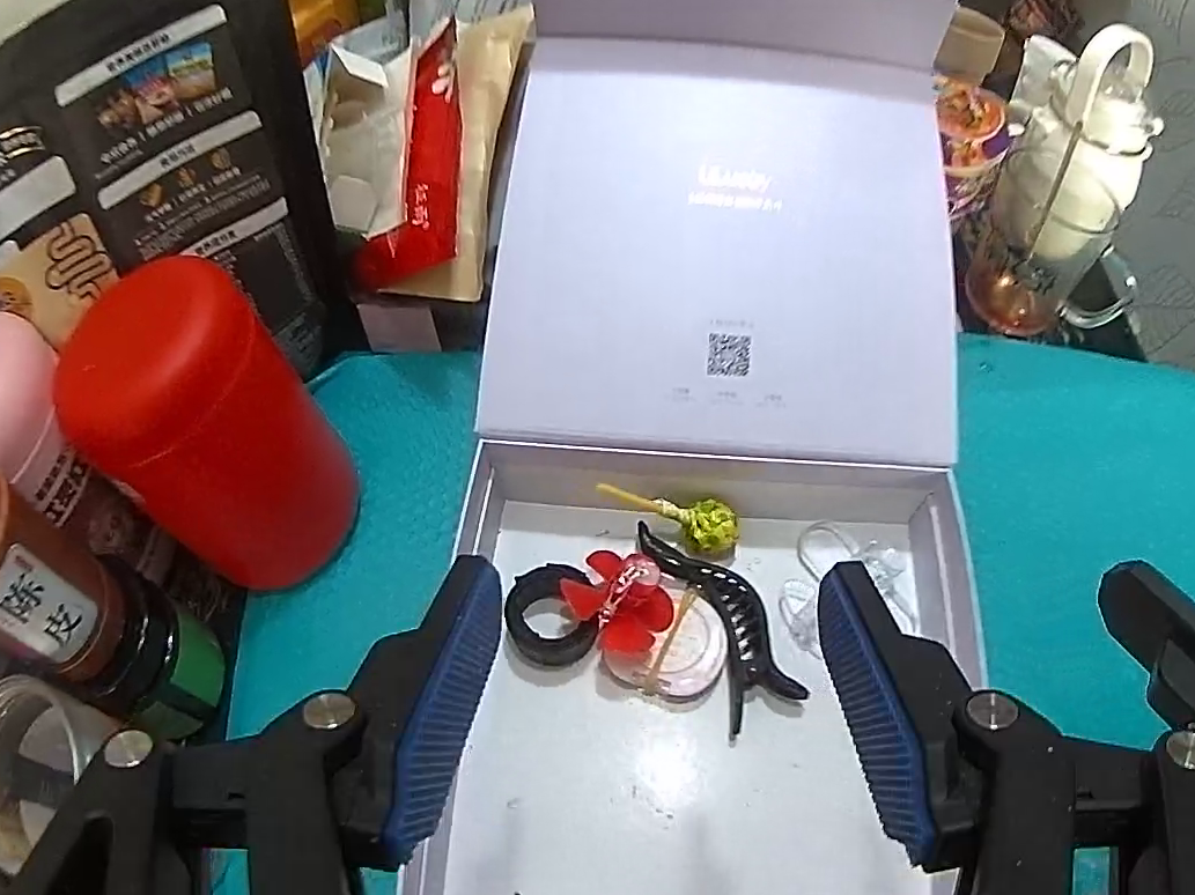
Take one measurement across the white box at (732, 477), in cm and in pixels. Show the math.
Physical span ≈ 22.5 cm
Endpoints: (477, 440), (958, 510)
Span in pixels = √((958 − 477)² + (510 − 440)²) = 486 px
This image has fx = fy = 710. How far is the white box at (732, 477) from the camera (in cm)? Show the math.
Distance from the camera = focal length × physical span ÷ span in pixels = 710 × 22.5 ÷ 486 = 32.9 cm
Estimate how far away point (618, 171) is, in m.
0.335
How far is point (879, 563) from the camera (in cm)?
33.5
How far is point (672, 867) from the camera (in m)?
0.249
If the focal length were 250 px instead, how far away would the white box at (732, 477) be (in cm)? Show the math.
Distance from the camera = focal length × physical span ÷ span in pixels = 250 × 22.5 ÷ 486 = 11.6 cm
